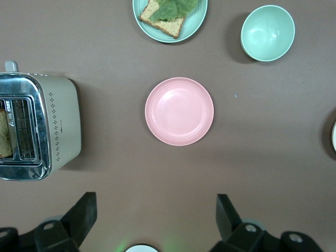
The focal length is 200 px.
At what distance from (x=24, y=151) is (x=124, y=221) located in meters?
0.38

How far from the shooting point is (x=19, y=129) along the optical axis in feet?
1.53

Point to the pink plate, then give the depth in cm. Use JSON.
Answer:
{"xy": [179, 111], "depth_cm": 60.9}

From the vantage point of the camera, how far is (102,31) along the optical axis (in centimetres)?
57.6

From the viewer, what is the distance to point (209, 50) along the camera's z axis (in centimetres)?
57.7

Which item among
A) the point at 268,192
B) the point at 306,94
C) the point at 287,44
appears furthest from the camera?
the point at 268,192

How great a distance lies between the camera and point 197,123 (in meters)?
0.61

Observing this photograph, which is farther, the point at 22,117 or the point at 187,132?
the point at 187,132

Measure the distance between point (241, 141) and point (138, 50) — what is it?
1.335 ft

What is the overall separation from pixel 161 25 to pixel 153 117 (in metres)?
0.26

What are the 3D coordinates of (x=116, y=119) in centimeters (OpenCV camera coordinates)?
(-16.1, -2.7, 62.2)

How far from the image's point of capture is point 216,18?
0.56 meters

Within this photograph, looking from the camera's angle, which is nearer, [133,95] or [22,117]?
[22,117]

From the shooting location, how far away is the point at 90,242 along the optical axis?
0.70 m

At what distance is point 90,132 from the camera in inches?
24.89

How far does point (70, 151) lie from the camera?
0.56 m

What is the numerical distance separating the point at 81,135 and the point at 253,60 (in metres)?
0.56

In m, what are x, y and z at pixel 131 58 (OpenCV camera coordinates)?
(-0.112, -0.203, 0.588)
